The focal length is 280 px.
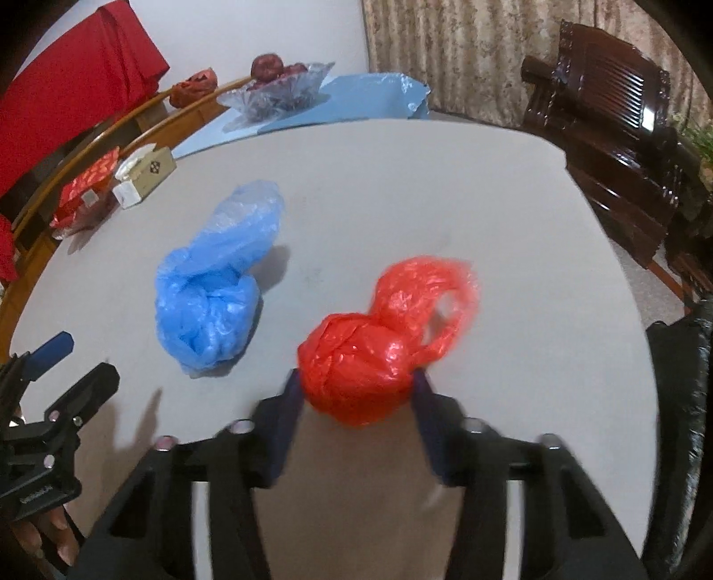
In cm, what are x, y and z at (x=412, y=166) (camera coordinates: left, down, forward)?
(-5.8, -14.2, 25.5)

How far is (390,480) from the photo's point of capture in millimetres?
110

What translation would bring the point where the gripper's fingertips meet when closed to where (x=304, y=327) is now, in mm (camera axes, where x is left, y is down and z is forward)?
(33, -22, 36)

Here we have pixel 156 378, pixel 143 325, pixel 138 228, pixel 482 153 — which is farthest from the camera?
pixel 138 228

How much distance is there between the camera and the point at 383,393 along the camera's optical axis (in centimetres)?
10.7

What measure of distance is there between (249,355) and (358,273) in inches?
3.48

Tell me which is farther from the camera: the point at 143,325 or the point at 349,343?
the point at 143,325

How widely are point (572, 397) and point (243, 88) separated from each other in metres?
0.797

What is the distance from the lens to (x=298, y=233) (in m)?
0.217

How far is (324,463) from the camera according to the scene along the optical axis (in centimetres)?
11.9

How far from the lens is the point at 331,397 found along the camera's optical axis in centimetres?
10.9

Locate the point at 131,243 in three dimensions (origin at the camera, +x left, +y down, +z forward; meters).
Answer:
(0.319, -0.085, 0.283)

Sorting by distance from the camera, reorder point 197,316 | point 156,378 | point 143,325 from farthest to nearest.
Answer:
point 143,325, point 156,378, point 197,316

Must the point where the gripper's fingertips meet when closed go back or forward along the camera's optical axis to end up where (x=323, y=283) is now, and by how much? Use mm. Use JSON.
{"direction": "forward", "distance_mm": 53}

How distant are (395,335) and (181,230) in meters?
0.282

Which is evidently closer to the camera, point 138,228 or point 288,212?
point 288,212

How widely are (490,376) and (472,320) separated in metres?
0.036

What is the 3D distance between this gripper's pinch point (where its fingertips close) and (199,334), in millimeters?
90

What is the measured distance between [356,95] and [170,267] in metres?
0.566

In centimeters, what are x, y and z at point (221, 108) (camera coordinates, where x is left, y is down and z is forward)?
(63.1, -91.4, 92.0)

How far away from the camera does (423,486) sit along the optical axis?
106 millimetres

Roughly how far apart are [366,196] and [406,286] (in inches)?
5.77

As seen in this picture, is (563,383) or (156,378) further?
(156,378)

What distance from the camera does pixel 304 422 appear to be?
0.132 metres

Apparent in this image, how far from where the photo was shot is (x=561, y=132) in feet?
2.275

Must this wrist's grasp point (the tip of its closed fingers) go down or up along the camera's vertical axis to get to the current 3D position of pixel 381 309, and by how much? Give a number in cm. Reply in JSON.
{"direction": "up", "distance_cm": 3.4}

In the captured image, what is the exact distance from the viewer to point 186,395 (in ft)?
0.484
